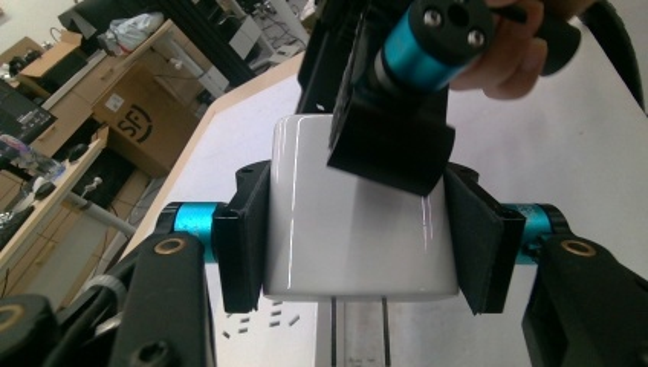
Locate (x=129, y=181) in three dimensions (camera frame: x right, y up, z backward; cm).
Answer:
(-173.9, 2.3, -294.2)

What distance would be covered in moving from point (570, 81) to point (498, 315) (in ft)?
0.56

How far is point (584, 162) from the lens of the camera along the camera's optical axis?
0.606 ft

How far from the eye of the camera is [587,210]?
168 millimetres

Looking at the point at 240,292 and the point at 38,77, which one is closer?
the point at 240,292

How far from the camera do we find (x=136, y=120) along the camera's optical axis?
112.33 inches

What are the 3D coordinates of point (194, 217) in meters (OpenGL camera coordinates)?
(-0.030, -0.008, -0.077)

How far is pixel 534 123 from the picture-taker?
8.64 inches

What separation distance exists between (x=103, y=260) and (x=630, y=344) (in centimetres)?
267.5

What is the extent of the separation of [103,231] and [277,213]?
2.62m

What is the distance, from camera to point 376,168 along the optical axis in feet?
0.26

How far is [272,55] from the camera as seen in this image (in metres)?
2.75

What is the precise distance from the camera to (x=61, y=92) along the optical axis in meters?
2.39

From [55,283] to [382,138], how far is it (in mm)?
2572

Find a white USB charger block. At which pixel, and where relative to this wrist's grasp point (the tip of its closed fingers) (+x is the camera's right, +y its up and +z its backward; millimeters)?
(359, 230), offset (-1, -4, 32)

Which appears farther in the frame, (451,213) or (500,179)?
(500,179)

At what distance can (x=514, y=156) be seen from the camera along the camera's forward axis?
212mm

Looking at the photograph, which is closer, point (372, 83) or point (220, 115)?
point (372, 83)
